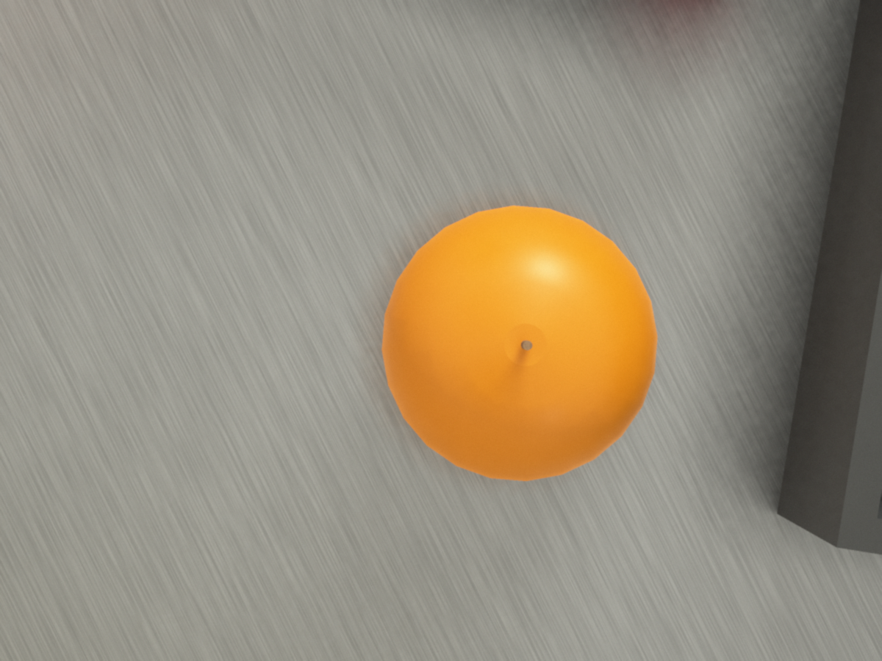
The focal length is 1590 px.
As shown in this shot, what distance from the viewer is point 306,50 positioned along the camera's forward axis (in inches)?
19.57

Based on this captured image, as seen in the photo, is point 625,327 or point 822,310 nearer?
point 625,327

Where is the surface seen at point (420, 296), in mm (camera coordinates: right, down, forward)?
(-6, -9, 437)

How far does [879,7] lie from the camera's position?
471mm

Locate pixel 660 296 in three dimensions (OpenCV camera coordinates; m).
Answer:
(0.068, -0.011, 0.497)

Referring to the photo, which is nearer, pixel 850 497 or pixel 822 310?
pixel 850 497

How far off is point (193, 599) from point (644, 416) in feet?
0.498

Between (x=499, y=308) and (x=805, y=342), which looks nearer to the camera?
(x=499, y=308)

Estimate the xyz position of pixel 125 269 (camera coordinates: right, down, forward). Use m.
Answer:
(-0.098, -0.019, 0.497)

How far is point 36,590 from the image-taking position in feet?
1.633

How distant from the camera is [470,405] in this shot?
430mm

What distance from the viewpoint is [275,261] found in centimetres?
49.7

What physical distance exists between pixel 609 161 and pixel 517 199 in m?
0.031

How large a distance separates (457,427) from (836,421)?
106 mm

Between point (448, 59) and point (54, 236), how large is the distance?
13.5cm

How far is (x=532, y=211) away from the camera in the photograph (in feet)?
1.475

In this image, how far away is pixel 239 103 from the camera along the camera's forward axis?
497mm

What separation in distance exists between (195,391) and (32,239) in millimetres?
69

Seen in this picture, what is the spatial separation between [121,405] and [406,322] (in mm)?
111

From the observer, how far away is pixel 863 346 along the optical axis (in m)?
0.428

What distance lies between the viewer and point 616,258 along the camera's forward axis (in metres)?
0.444
